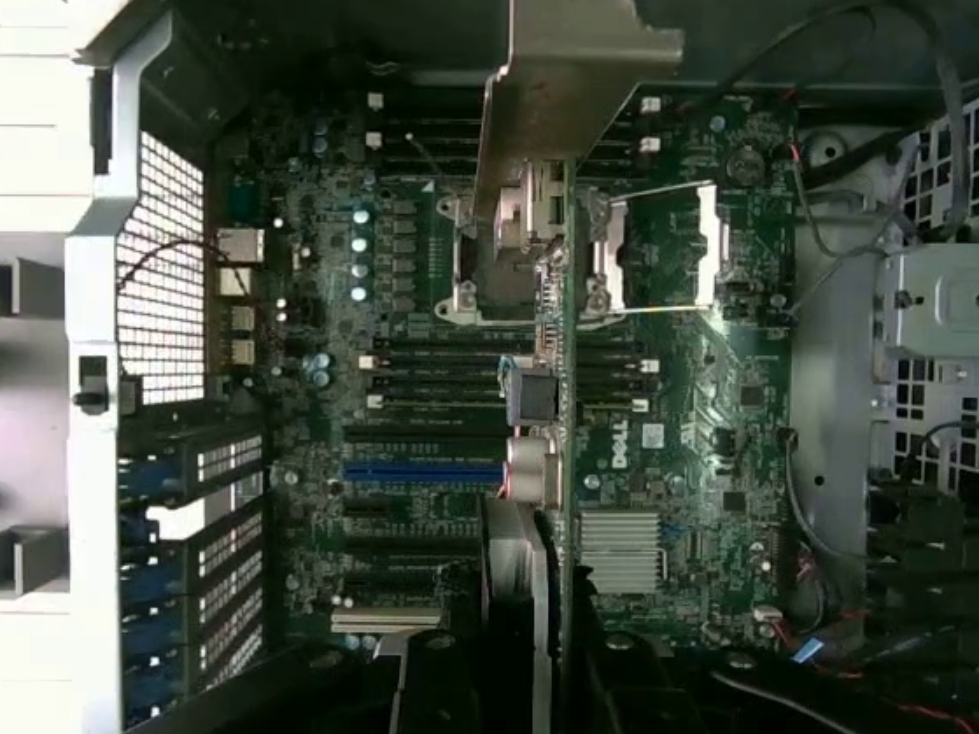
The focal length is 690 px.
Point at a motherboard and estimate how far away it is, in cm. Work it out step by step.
Pixel: (379, 321)
Edges: (223, 369), (788, 369)
Span in the image = 788 − 223 = 565 px
Physical span ≈ 30.6 cm
Depth = focal length × physical span / span in the image = 690 × 30.6 / 565 = 37.4 cm
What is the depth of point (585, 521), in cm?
37.6
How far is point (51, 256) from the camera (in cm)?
39.5
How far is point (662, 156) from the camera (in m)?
0.374
